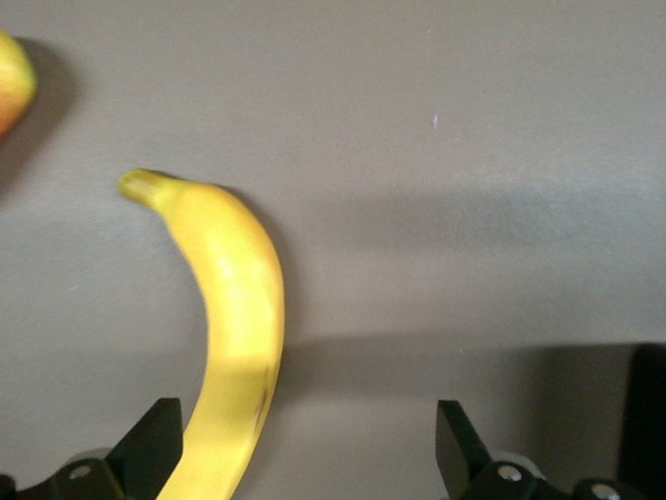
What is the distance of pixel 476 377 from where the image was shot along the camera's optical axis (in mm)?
239

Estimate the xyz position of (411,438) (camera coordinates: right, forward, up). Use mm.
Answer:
(44, 240, -106)

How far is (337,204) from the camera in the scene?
0.759ft

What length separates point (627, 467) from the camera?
0.784 ft

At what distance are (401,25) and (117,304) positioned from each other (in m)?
0.211

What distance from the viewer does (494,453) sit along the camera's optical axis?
0.790ft

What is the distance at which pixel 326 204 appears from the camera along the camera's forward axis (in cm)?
23.1

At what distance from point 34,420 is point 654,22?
1.300ft

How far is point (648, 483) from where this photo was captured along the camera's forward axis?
224 millimetres

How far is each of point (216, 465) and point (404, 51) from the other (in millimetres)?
225

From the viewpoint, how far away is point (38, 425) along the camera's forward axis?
0.236 metres

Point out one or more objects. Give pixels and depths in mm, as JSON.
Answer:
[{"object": "banana", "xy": [239, 323], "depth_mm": 194}]

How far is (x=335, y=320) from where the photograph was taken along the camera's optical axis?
236 millimetres

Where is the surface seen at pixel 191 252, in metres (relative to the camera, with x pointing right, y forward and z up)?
(-0.065, 0.200, -0.001)

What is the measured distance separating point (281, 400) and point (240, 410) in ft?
0.148
